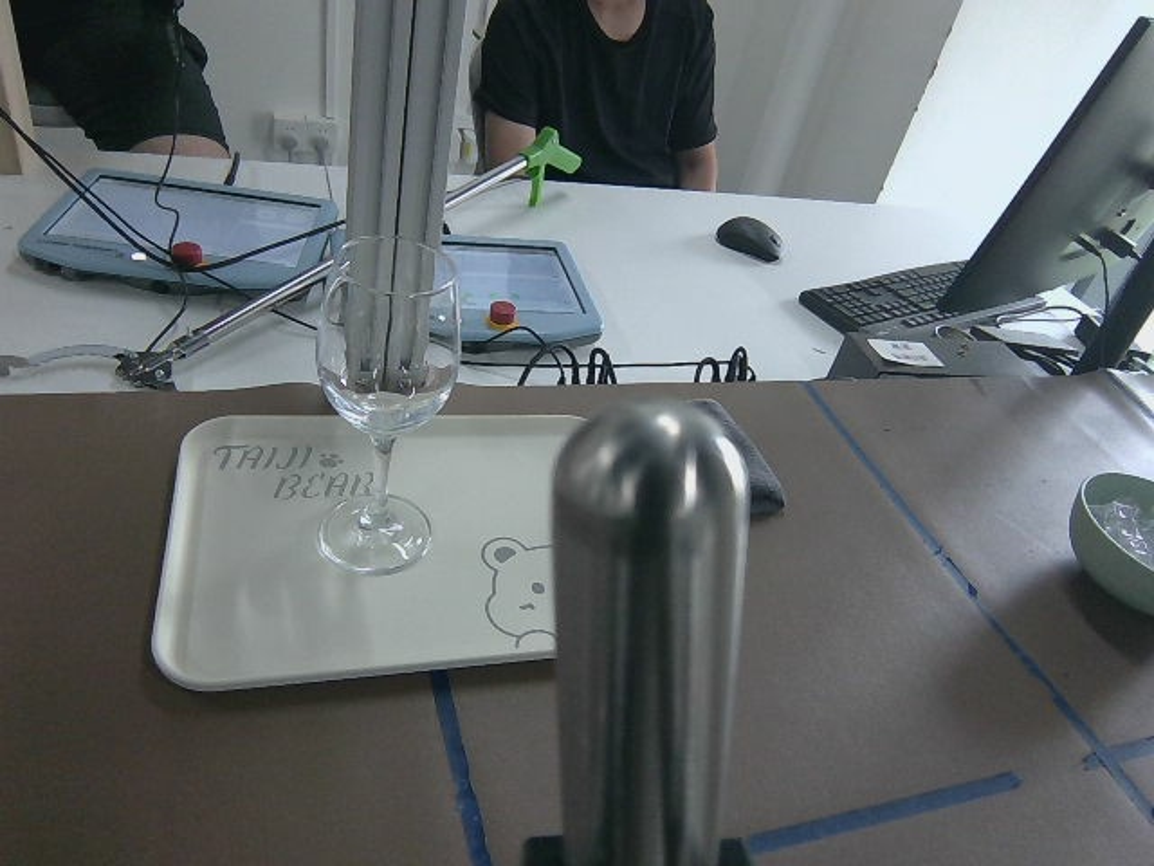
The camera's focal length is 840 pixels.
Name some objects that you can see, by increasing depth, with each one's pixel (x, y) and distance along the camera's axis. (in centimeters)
- clear wine glass: [388, 350], 43.5 cm
- white tray: [247, 596], 48.5 cm
- green bowl: [1106, 561], 61.4 cm
- gray folded cloth: [767, 493], 63.7 cm
- black computer monitor: [1089, 195], 91.2 cm
- green plastic clamp: [547, 150], 120.8 cm
- black keyboard: [906, 300], 121.4 cm
- black computer mouse: [751, 235], 127.8 cm

